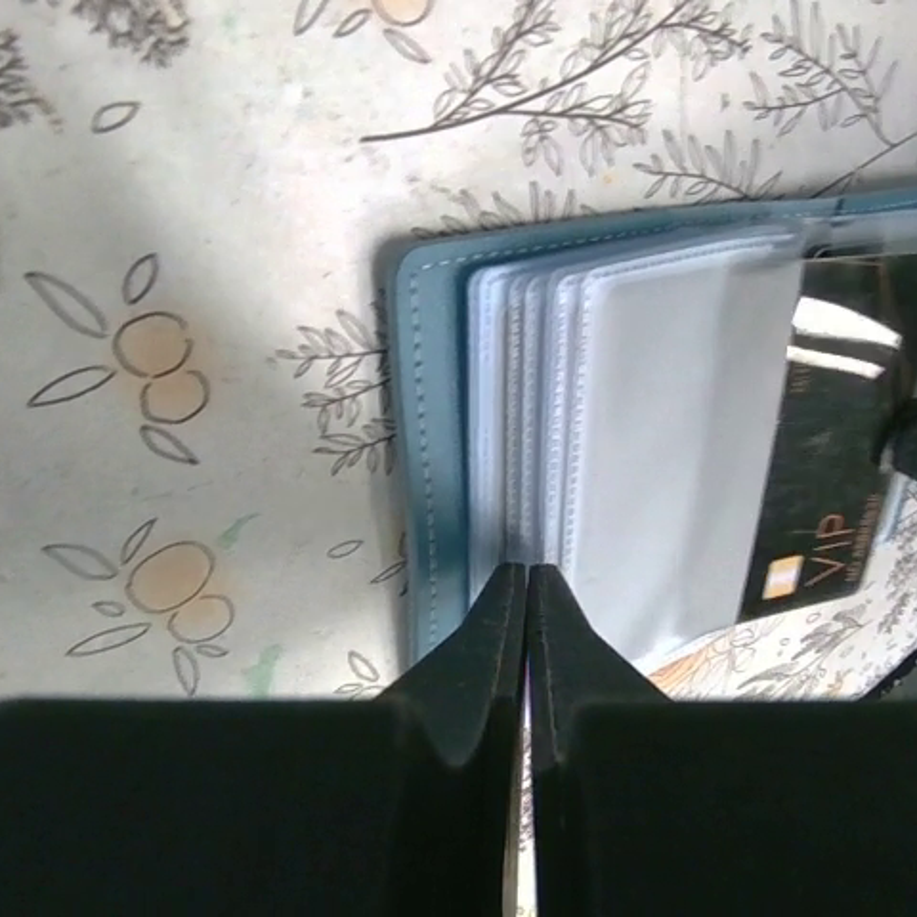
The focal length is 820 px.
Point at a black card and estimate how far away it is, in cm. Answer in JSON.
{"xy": [868, 300], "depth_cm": 17.3}
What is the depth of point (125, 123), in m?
0.098
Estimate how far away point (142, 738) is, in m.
0.033
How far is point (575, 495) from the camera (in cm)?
14.7
